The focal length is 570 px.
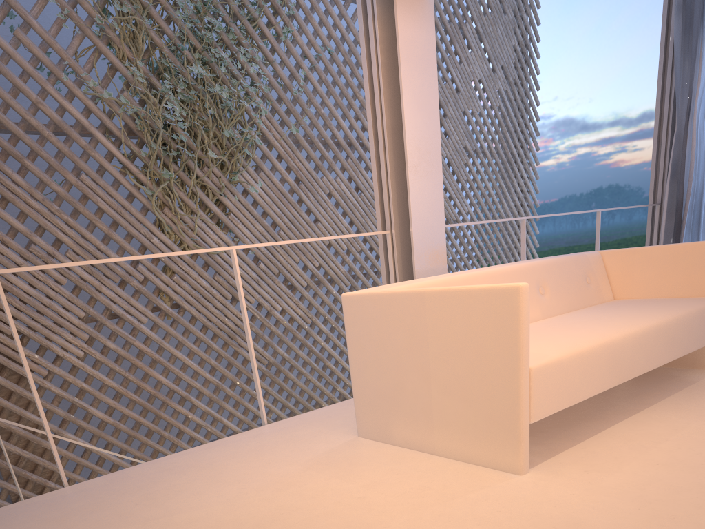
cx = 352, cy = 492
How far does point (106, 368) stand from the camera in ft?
13.4

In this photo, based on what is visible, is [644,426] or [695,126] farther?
[695,126]

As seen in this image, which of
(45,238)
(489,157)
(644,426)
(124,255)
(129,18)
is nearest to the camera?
(644,426)

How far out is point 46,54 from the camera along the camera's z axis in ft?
7.73

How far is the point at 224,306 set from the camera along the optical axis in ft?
10.1

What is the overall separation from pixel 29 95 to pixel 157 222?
2.16 ft

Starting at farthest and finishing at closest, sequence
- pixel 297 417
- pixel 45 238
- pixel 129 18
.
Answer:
pixel 45 238 → pixel 129 18 → pixel 297 417

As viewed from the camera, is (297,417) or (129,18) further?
(129,18)

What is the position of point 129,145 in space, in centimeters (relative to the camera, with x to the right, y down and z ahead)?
(-102, -158, 258)

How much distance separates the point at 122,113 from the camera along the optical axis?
2529 millimetres

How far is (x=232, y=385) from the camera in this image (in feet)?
10.7

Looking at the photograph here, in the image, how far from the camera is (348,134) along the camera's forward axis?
11.3 feet

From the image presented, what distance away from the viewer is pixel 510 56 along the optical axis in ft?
14.6

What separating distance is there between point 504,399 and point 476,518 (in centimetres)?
26

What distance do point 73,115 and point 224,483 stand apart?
7.08 ft

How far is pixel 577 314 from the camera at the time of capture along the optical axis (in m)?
1.50

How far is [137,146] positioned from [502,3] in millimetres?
3427

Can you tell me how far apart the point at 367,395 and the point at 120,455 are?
1.28 m

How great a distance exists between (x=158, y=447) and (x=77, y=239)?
1.01 m

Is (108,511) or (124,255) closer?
(108,511)

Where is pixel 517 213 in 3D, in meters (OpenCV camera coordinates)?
(1.44, -2.42, 4.93)

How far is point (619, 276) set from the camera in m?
1.75

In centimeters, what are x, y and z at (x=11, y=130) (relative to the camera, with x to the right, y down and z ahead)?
(-136, -144, 226)
